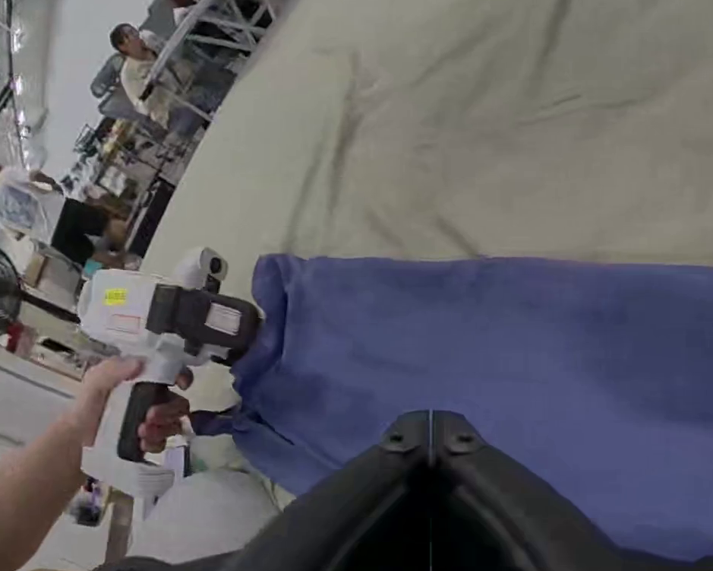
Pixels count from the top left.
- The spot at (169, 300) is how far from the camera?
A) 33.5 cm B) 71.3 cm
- A
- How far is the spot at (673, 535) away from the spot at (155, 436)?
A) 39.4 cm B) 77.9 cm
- A
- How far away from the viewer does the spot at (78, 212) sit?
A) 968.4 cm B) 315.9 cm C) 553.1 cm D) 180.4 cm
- B
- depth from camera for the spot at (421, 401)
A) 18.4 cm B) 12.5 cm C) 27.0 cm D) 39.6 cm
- C
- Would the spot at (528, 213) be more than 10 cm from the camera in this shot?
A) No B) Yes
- B
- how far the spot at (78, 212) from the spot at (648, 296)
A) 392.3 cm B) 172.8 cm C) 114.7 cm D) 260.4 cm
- A
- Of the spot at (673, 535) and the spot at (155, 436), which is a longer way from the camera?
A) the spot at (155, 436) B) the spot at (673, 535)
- A
